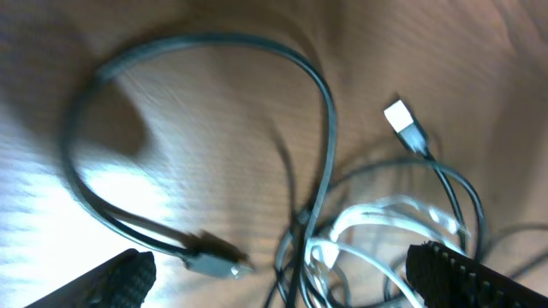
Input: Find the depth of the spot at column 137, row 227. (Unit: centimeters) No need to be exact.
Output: Roughly 13 centimeters from the viewpoint.
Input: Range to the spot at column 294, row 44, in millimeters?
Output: Around 125 millimeters.
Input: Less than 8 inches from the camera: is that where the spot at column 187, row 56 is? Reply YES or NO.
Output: YES
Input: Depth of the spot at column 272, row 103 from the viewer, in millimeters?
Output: Roughly 134 millimeters from the viewpoint.
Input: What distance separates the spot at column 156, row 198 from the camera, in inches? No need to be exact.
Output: It's 5 inches away.
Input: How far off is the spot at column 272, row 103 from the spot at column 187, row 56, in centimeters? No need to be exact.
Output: Roughly 4 centimeters.
